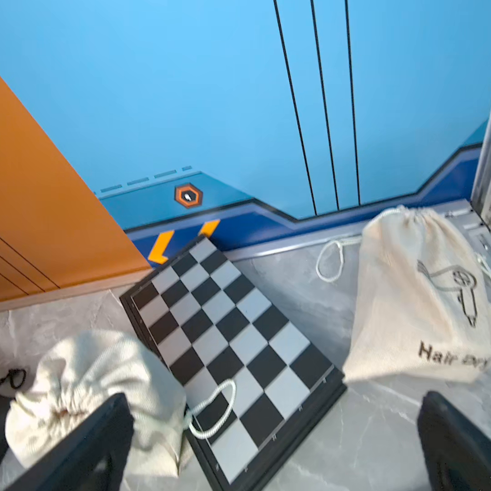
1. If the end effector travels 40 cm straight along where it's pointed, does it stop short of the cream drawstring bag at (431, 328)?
No
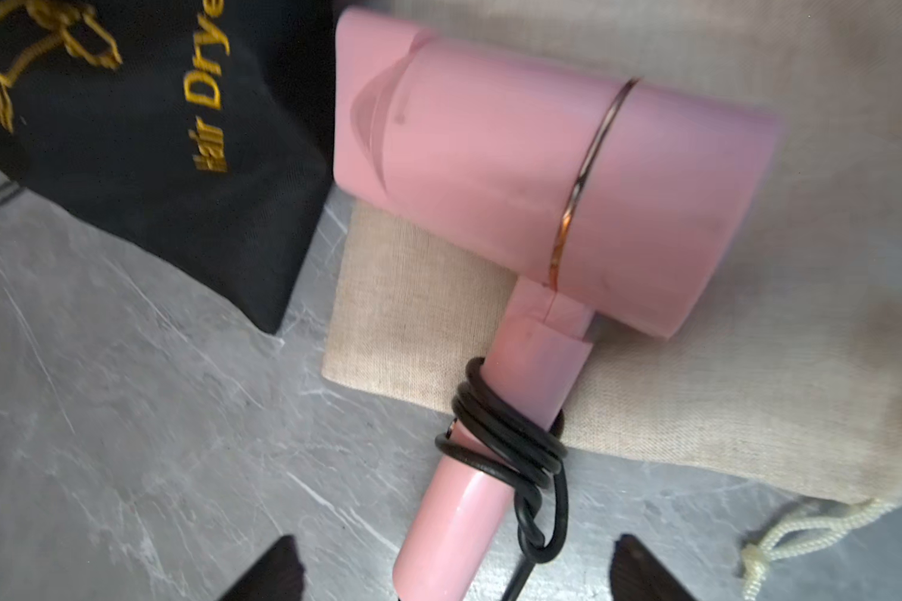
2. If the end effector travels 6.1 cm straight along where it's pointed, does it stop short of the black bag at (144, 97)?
Yes
